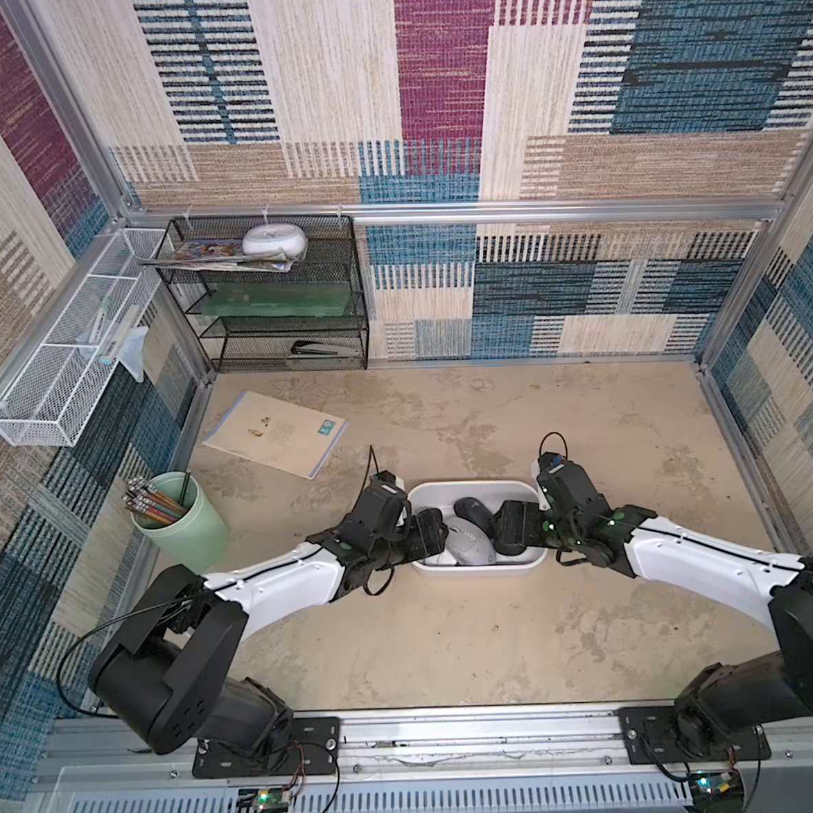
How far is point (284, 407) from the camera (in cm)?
115.2
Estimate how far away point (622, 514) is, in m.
0.664
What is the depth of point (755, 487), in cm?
105.6
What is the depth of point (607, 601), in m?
0.880
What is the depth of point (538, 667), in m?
0.816
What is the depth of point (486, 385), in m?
1.190
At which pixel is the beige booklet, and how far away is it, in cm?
(284, 436), 109.7 cm
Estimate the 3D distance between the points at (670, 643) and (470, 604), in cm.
32.3
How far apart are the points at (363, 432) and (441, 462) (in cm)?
17.9
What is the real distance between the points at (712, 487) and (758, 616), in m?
0.576
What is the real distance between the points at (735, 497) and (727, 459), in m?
0.087
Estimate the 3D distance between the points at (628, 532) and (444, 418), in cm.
56.4
